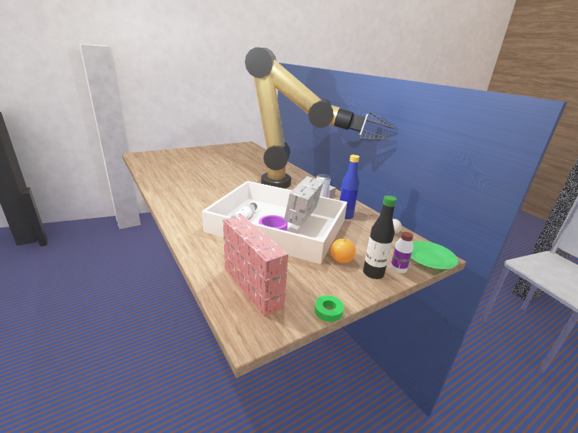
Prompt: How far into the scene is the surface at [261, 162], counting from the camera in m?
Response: About 1.71 metres.

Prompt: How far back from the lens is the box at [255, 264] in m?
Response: About 0.71 metres.

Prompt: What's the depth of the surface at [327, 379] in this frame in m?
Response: About 1.65 metres.

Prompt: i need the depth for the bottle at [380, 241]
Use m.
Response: About 0.83 metres.

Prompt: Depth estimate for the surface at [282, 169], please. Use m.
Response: About 1.40 metres.

